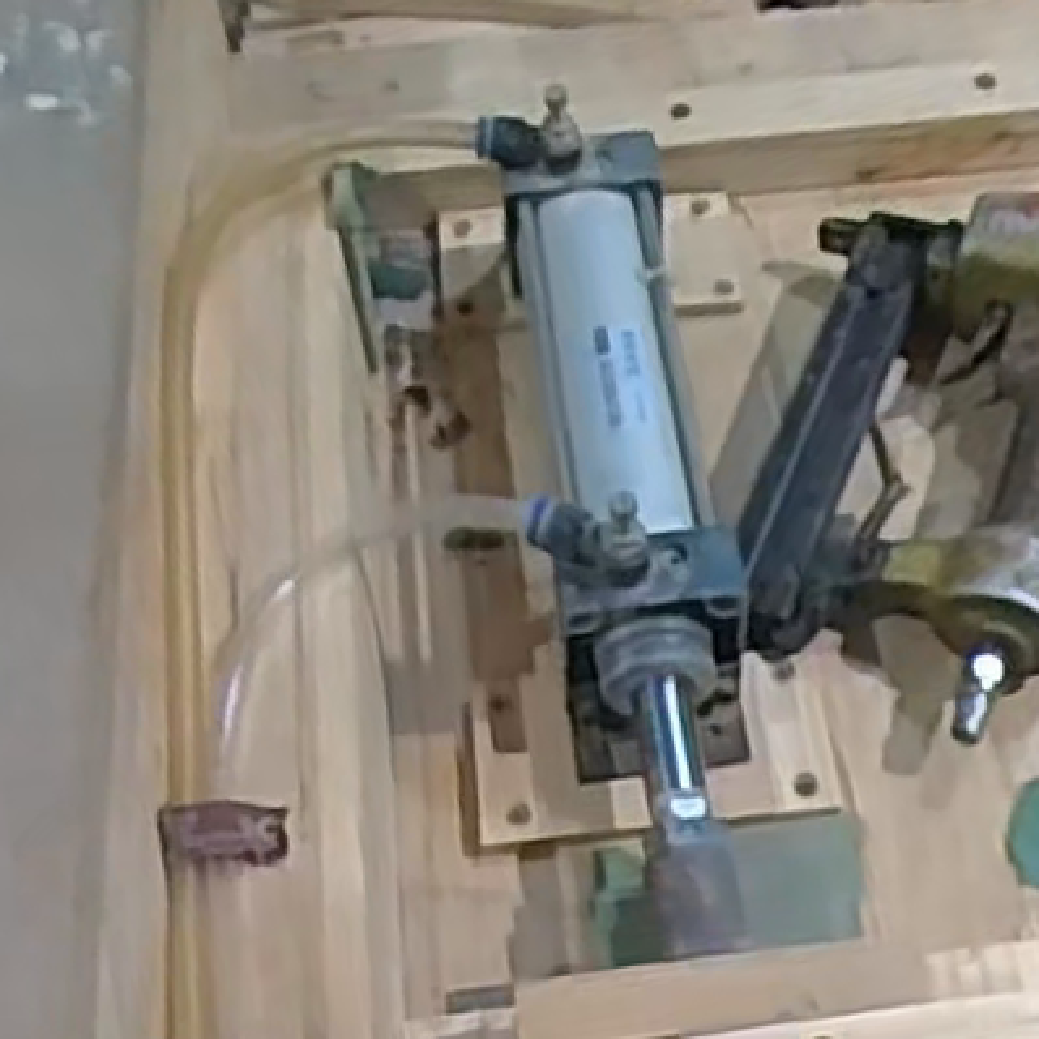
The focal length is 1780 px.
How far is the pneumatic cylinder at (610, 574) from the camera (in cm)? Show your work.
Opposite edges: (549, 87), (730, 953)
Physical size: about 30.4 cm
Size in pixels = sqrt((730 - 549)^2 + (953 - 87)^2) = 885 px
Distance = focal length * physical size / size in pixels = 1780 * 30.4 / 885 = 61.1 cm
